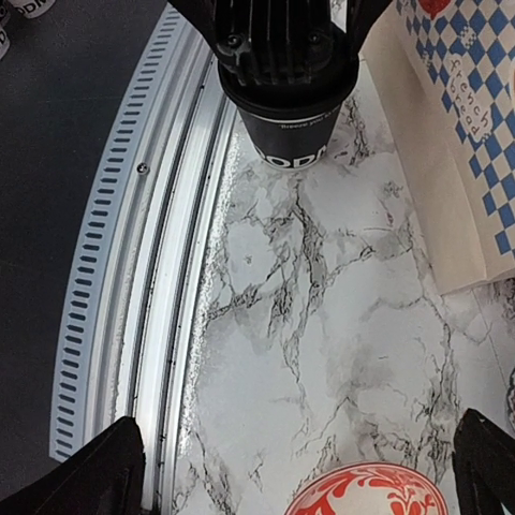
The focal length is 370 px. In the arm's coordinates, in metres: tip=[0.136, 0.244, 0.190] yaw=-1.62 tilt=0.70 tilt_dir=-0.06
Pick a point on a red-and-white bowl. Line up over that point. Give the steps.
Red-and-white bowl: pixel (364, 493)
Spot straight below the gripper: (296, 382)
Error right in the picture ≈ 0.049 m
Error up in the picture ≈ -0.089 m
Picture right, in the arm's axes = (cos(yaw), sin(yaw)) = (cos(-1.62), sin(-1.62)) = (-0.049, -0.999)
Picture up, in the arm's axes = (-sin(yaw), cos(yaw)) = (0.999, -0.049)
Move = error right · picture right + error up · picture up = 0.049 · (-0.049, -0.999) + (-0.089) · (0.999, -0.049) = (-0.091, -0.045) m
Target = tip + move = (0.136, 0.244) + (-0.091, -0.045) = (0.045, 0.199) m
Length of the move = √((-0.091)² + (-0.045)²) = 0.102 m
Lined up before the move (within 0.02 m)? 0.102 ≥ 0.02, so no
